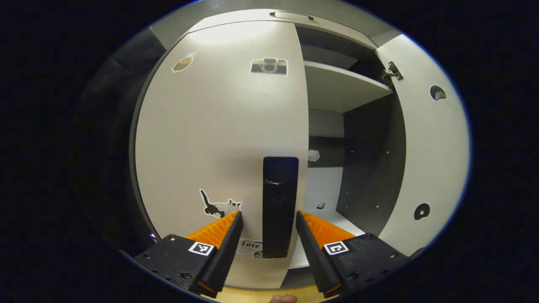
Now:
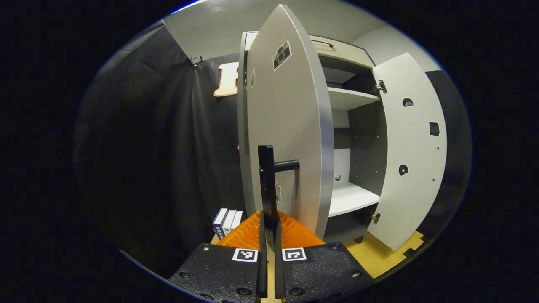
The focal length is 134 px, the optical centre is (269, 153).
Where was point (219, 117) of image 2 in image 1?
hidden
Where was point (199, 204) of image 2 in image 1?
hidden
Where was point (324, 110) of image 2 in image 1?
moved
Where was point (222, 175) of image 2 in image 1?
hidden
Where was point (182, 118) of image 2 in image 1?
hidden
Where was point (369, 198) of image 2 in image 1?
hidden
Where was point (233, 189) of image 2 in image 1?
hidden
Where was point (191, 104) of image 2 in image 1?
hidden
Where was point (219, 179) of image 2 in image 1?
hidden
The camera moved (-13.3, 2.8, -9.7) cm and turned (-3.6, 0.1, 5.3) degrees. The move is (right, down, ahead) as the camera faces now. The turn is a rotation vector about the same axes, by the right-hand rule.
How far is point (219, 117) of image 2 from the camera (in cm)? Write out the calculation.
In image 1: hidden, so can't triangulate
Estimated depth: about 70.6 cm
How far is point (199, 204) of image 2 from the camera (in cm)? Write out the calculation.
In image 1: hidden, so can't triangulate
Estimated depth: about 67.1 cm
